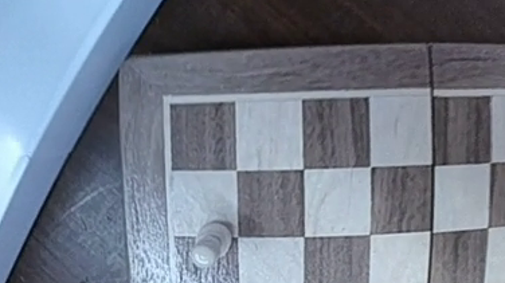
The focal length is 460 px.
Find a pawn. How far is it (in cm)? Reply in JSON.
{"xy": [210, 242], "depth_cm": 19.2}
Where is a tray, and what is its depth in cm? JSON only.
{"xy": [32, 67], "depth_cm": 23.7}
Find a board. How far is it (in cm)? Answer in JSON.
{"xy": [395, 148], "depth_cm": 19.2}
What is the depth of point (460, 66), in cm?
18.9
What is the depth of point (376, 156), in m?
0.193
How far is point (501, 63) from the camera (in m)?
0.186
